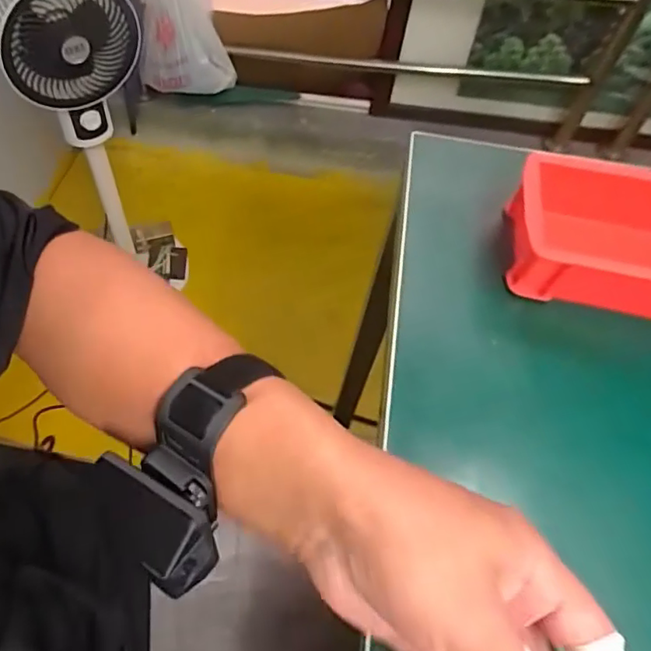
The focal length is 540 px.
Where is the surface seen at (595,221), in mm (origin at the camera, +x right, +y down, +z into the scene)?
(204, -85, 451)

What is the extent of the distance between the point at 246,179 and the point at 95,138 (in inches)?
29.13

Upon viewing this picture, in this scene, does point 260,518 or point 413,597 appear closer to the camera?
point 413,597

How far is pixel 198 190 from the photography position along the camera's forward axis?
165.3 centimetres

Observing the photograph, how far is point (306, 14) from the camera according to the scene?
3.911 ft

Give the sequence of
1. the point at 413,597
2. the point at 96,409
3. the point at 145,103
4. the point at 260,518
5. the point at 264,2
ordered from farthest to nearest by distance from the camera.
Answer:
the point at 145,103, the point at 264,2, the point at 96,409, the point at 260,518, the point at 413,597

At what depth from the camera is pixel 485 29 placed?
4.046ft

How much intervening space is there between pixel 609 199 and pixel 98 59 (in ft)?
2.535

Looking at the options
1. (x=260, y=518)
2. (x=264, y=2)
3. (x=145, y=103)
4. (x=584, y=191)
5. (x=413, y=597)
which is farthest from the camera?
(x=145, y=103)

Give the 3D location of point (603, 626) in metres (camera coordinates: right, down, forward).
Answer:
(0.103, 0.113, 0.252)

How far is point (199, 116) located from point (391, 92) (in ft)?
1.762

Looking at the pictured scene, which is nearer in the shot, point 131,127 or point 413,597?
point 413,597

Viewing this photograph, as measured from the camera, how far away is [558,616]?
25.1 centimetres

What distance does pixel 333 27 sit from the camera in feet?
3.993

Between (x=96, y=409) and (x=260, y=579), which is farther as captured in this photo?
(x=260, y=579)

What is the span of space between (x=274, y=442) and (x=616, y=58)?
132.8 centimetres

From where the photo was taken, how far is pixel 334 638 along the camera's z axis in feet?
1.458

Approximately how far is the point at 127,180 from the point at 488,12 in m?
1.144

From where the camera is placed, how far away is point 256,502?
24.9cm

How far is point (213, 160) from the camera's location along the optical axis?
1.614 metres

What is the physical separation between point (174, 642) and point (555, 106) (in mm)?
1404

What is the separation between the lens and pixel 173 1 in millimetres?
1173

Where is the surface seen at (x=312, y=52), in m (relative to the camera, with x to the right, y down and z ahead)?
(-0.034, -0.691, 1.286)
